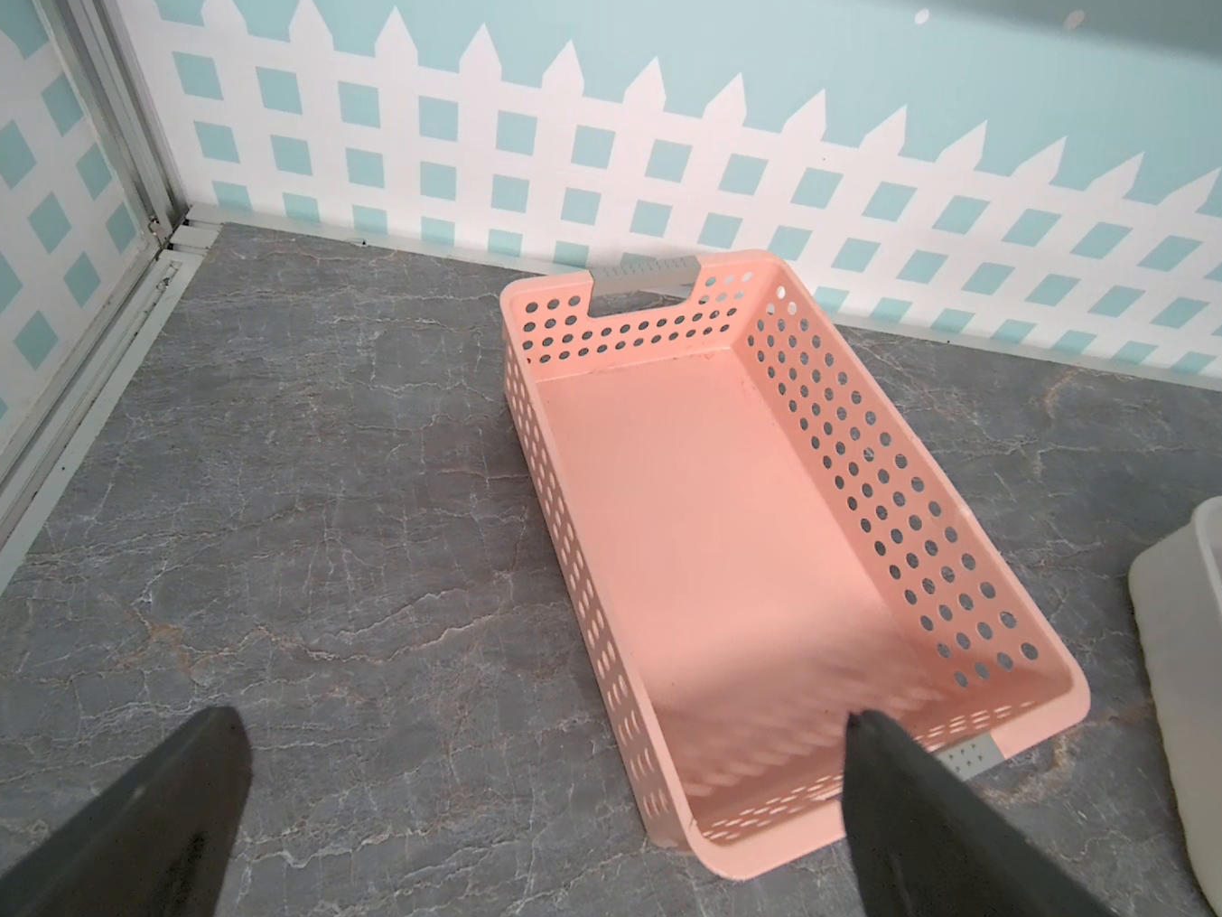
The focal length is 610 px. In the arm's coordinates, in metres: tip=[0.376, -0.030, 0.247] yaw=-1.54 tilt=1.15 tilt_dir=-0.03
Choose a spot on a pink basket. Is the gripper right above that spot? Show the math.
Pink basket: pixel (721, 515)
Going straight down, the gripper lands at: (465, 865)
Gap right in the picture: about 0.154 m
Gap up in the picture: about 0.173 m
Picture right, in the arm's axes = (cos(yaw), sin(yaw)) = (cos(-1.54), sin(-1.54)) = (0.031, -1.000)
Picture up, in the arm's axes = (-sin(yaw), cos(yaw)) = (1.000, 0.031)
Move = gap right * picture right + gap up * picture up = 0.154 * (0.031, -1.000) + 0.173 * (1.000, 0.031) = (0.178, -0.149) m
Target = tip + move = (0.376, -0.030) + (0.178, -0.149) = (0.554, -0.179) m
Distance to move = sqrt(0.178^2 + (-0.149)^2) = 0.232 m
Lined up (within 0.02 m)? 0.232 >= 0.02, so no
